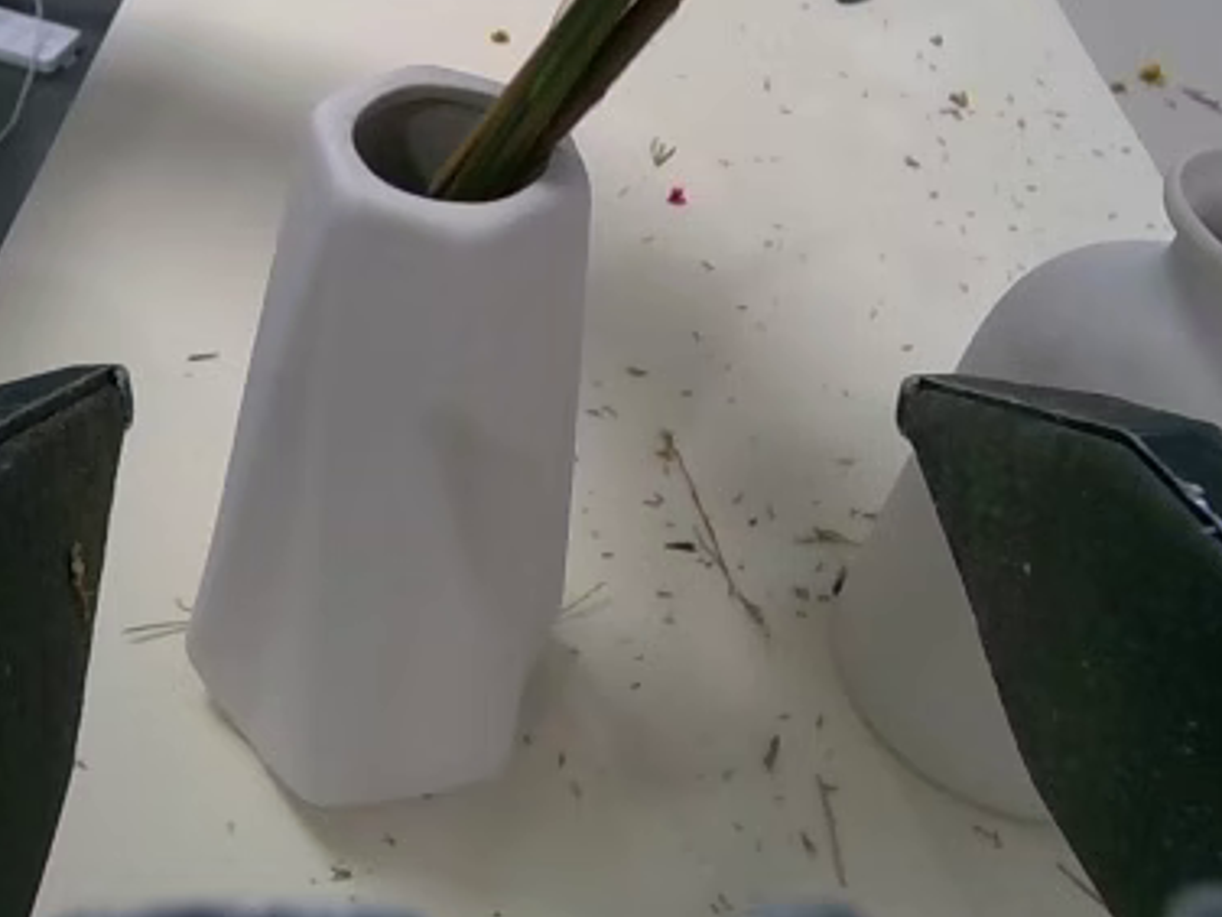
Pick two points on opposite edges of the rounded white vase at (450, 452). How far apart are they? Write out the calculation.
True span ≈ 5.6 cm
Endpoints: (240, 405), (570, 480)
Span in pixels = √((570 − 240)² + (480 − 405)²) = 338 px
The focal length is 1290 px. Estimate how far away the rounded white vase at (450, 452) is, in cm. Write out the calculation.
Distance = focal length × true span / span in pixels = 1290 × 5.6 / 338 = 21.4 cm
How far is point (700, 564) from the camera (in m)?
0.308
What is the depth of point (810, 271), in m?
0.397
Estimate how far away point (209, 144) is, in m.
0.412
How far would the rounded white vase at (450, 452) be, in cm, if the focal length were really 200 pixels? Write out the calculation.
Distance = focal length × true span / span in pixels = 200 × 5.6 / 338 = 3.3 cm
